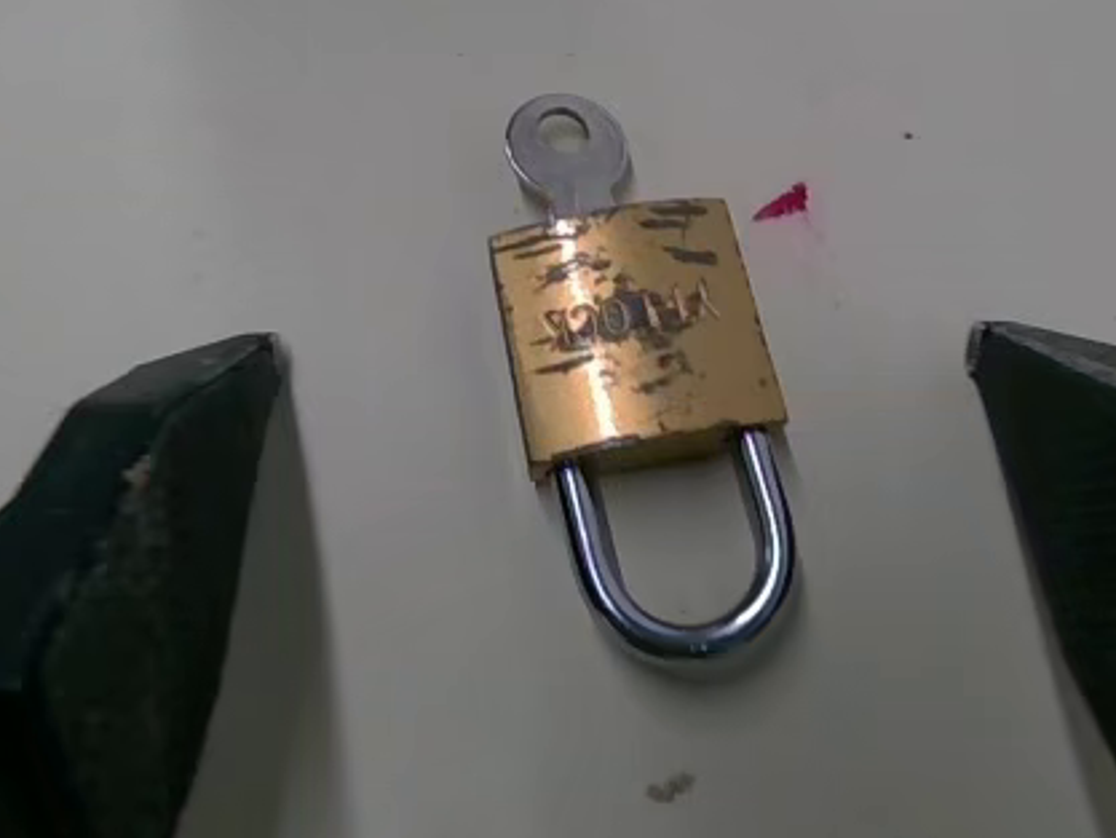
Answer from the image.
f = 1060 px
Input: How long is the brass padlock physically?
Output: About 0.056 m.
Input: Width of the brass padlock please.
Output: About 0.023 m.
